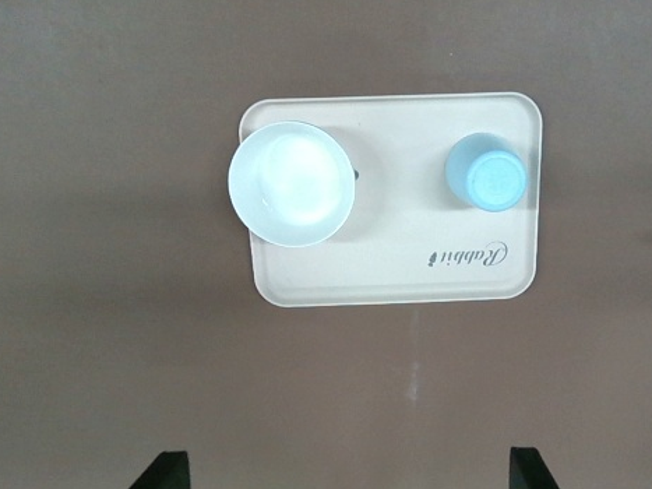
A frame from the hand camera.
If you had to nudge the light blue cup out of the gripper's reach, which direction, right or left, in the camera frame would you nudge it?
right
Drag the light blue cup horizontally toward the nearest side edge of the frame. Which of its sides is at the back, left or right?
left
